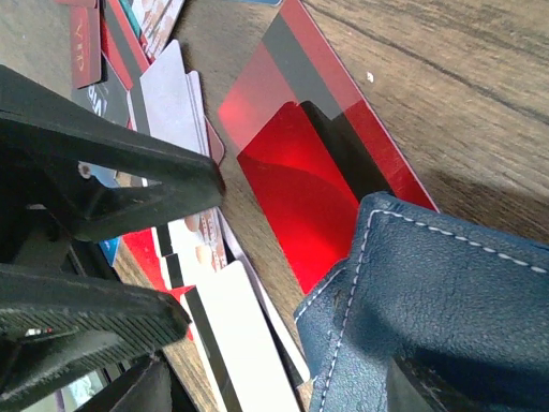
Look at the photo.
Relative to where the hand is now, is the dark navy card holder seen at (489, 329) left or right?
right
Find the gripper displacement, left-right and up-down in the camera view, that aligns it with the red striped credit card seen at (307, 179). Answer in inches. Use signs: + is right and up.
[0.3, 1.2]
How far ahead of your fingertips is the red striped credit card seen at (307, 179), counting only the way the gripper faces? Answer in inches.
2.1
